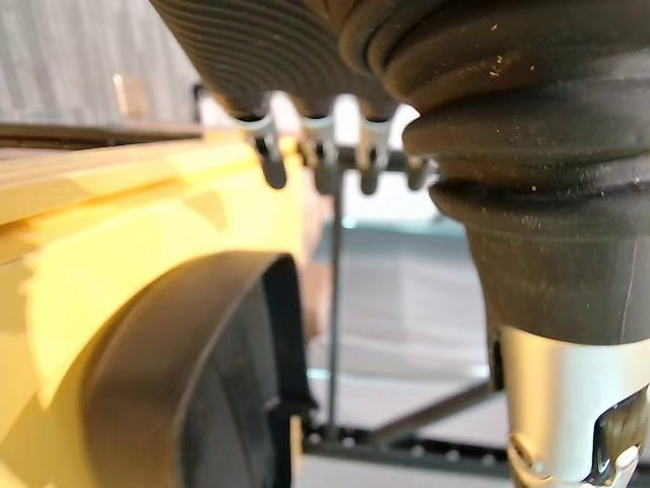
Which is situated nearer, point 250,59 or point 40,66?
point 250,59

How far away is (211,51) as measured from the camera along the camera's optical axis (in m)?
0.07

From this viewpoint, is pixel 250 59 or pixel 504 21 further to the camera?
pixel 250 59

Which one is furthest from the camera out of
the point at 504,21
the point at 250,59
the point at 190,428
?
the point at 190,428

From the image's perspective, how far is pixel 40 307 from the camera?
3.27 inches

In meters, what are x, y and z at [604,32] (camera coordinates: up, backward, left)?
(0.027, -0.038, -0.034)

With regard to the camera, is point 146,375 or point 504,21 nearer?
point 504,21

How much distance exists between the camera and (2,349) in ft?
0.25

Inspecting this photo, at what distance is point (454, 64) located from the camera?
50 mm

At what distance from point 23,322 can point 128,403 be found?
0.04m

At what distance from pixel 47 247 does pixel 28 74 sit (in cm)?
95.4

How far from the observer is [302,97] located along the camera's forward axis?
93 mm

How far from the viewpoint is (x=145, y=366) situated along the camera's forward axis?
3.69 inches

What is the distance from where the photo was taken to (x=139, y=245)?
0.12 meters

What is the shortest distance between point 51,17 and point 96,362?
1.04 m

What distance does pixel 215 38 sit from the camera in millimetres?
68

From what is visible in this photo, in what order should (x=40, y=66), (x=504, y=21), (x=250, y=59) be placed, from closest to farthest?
(x=504, y=21) → (x=250, y=59) → (x=40, y=66)

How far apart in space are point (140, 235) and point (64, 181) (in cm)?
3.0

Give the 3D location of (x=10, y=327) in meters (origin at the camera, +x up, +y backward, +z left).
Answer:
(-0.019, -0.077, 0.082)

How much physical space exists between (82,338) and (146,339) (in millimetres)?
18

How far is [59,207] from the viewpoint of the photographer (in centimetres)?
9.0

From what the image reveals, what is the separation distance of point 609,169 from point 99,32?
3.923 feet

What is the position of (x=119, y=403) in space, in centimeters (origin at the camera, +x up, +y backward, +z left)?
(-4.4, -9.0, 6.3)
